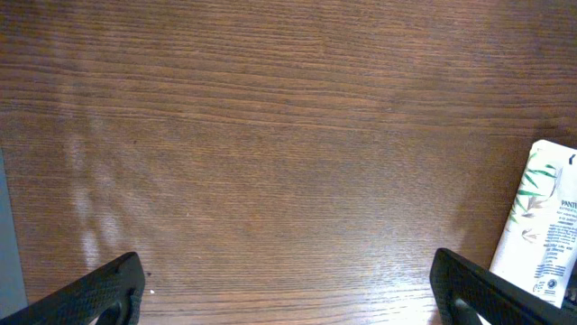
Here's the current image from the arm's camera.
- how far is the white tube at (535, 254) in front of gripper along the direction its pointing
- around 9.7 centimetres
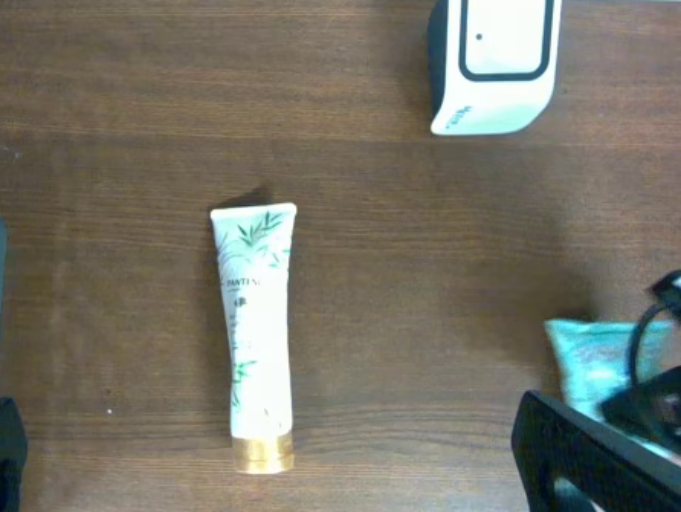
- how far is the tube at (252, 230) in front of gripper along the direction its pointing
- around 30.5 centimetres
